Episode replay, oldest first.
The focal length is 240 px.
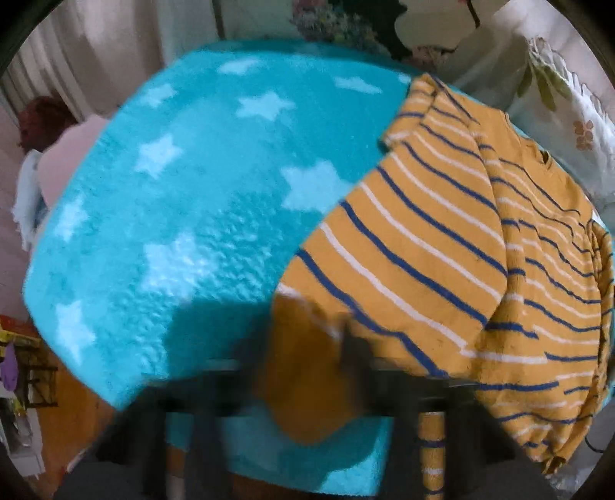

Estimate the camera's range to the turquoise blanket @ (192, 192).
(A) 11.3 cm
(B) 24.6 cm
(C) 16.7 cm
(C)

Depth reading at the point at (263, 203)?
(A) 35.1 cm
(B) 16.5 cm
(B)

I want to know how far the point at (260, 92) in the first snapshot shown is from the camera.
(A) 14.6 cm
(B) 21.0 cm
(B)

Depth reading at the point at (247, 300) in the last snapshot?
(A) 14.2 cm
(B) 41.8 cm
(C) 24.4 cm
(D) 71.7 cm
(A)

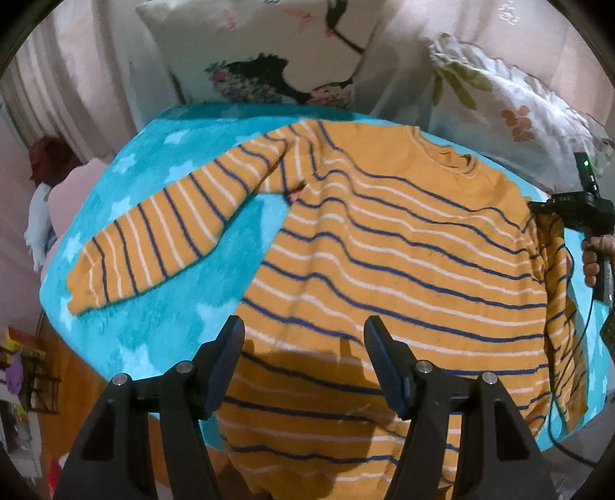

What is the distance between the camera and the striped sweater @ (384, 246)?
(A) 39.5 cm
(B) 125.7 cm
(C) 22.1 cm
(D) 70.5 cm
(C)

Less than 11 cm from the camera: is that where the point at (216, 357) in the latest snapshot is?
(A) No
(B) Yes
(B)

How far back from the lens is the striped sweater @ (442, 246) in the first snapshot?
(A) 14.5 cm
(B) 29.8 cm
(A)

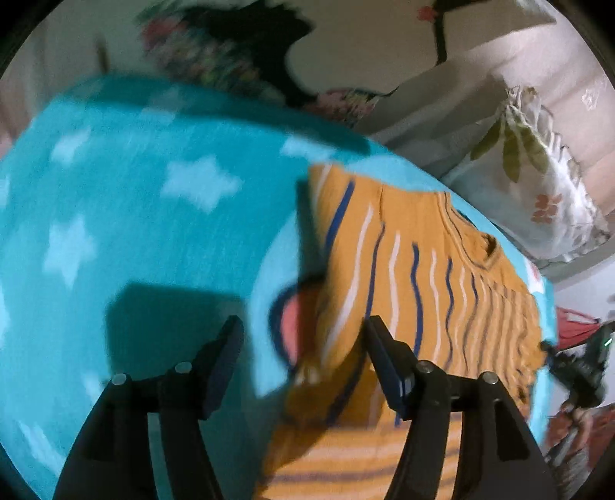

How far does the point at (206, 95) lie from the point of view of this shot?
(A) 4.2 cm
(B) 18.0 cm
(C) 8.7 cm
(B)

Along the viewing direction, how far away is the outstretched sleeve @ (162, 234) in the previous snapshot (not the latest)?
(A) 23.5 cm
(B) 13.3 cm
(A)

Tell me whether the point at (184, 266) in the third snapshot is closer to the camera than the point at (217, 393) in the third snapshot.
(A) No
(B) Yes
(A)

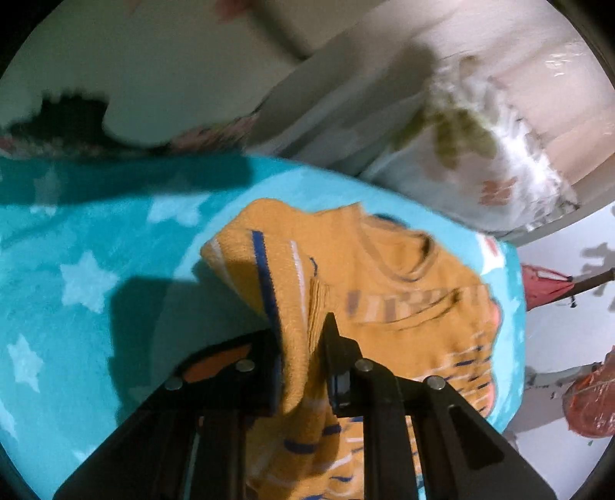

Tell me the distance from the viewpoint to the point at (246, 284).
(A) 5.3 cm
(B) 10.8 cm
(B)

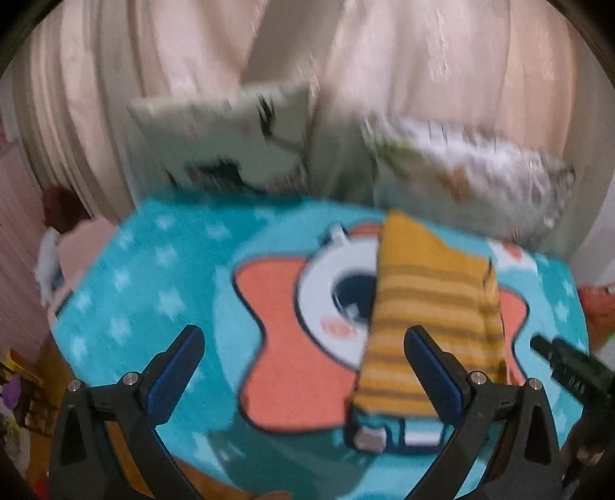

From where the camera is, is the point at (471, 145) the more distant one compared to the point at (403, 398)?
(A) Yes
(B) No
(A)

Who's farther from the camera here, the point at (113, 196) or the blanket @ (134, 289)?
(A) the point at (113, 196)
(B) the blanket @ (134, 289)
(A)

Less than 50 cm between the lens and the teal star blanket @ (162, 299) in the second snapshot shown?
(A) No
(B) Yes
(B)

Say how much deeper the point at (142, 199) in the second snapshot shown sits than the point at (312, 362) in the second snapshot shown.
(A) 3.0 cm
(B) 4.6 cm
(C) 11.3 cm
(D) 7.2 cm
(C)

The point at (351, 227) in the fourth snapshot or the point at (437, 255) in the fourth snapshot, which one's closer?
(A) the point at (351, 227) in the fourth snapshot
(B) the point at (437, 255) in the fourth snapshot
(A)

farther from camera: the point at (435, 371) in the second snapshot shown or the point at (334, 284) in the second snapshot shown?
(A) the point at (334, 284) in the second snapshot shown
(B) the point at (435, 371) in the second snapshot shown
(A)

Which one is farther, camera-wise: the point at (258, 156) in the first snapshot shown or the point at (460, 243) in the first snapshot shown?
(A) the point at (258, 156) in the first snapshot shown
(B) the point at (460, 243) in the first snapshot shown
(A)

